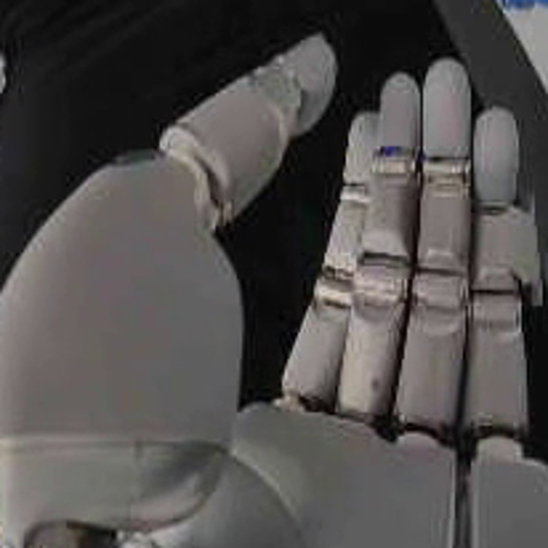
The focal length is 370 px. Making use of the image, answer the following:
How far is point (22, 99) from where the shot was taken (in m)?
1.192

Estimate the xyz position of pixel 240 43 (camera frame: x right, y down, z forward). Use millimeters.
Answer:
(-79, -439, 789)

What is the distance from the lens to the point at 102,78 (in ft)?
3.224

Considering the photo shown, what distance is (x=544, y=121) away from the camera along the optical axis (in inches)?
8.15

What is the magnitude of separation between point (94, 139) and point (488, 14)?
0.997 metres

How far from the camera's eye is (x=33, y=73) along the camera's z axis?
1.204 m

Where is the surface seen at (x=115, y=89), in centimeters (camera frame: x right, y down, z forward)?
(-46.8, -42.4, 94.1)

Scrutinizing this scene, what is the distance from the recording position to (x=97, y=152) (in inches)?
36.11

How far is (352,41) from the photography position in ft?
2.221

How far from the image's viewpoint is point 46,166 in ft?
3.319

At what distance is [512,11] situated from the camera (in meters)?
0.190

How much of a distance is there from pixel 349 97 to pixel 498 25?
1.484 feet

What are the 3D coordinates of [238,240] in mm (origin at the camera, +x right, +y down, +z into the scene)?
(-69, -51, 693)

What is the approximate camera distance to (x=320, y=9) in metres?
0.720

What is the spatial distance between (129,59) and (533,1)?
1062 millimetres
